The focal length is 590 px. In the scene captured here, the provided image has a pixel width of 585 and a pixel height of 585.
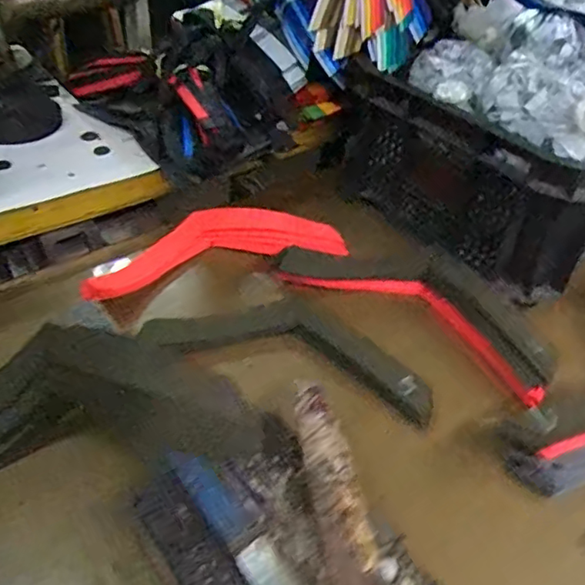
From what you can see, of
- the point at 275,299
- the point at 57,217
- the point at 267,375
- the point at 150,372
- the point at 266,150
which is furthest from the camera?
the point at 266,150

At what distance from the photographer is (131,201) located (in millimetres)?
830

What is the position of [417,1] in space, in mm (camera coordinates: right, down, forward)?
(156, -361, 733)

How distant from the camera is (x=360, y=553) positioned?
15.81 inches

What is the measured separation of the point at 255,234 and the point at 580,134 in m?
0.401

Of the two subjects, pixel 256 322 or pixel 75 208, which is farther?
pixel 75 208

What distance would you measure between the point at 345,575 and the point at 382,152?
21.34 inches

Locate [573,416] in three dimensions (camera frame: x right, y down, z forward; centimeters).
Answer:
(23.5, 10.3, 49.4)

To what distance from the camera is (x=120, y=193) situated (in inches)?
31.98

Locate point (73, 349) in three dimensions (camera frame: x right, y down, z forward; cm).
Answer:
(-20.0, 5.2, 53.8)

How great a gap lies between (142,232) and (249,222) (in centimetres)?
17.8

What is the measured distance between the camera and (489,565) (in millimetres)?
493

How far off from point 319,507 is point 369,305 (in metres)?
0.318

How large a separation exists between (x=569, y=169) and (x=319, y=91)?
397 mm

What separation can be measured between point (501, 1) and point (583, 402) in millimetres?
520

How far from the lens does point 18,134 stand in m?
0.850

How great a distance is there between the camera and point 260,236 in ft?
2.582

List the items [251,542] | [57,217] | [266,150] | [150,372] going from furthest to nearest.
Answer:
1. [266,150]
2. [57,217]
3. [150,372]
4. [251,542]

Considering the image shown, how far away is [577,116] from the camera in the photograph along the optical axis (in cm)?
55.7

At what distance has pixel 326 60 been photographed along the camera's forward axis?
0.745 m

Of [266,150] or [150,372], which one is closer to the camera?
[150,372]

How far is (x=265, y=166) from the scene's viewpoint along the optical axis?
0.882 m

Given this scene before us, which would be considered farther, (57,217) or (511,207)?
(57,217)
